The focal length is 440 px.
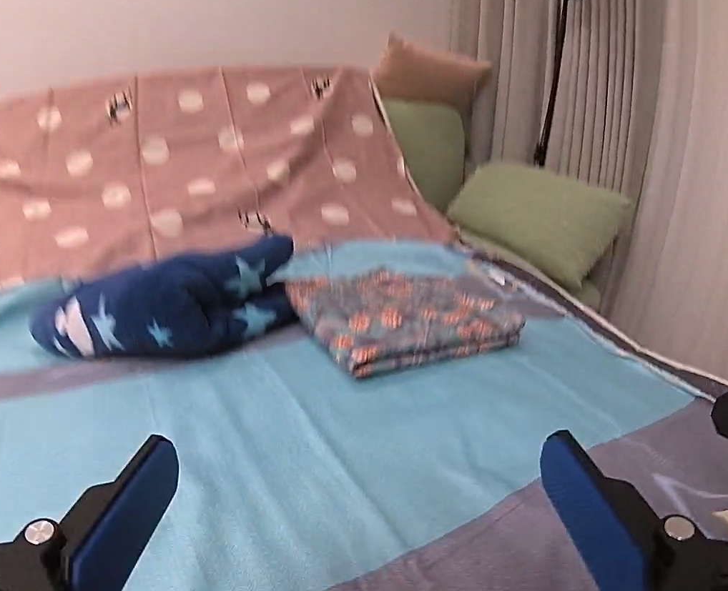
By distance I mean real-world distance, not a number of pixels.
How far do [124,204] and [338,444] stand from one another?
2.645ft

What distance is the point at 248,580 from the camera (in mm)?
182

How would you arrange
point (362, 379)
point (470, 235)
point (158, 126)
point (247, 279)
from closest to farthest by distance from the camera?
point (362, 379) < point (247, 279) < point (158, 126) < point (470, 235)

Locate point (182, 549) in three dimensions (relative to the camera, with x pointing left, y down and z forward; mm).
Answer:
(97, 135, 192)

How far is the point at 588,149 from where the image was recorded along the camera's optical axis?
1149mm

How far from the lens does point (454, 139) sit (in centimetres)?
145.6

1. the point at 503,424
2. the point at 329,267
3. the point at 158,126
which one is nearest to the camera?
the point at 503,424

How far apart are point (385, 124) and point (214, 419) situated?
1.176 m

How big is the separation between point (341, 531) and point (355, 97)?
1283mm

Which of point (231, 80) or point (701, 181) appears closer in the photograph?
point (701, 181)

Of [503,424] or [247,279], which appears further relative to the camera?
[247,279]

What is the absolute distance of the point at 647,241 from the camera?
3.450 feet

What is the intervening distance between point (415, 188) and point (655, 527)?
1.236 meters

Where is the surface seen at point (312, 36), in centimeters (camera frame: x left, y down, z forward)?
(16.6, -85.1, 125.9)

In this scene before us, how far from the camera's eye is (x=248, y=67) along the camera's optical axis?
1.154 metres

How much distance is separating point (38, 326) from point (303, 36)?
119.3 cm

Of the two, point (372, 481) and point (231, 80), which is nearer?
point (372, 481)

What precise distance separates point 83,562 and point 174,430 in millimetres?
244

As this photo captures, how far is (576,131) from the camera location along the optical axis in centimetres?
117.5

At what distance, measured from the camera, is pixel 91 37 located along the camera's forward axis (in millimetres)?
915

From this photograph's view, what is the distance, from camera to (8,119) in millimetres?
815

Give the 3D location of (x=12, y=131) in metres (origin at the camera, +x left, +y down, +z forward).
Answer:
(0.913, -0.438, 0.812)

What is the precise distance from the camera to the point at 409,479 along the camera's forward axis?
0.262 metres
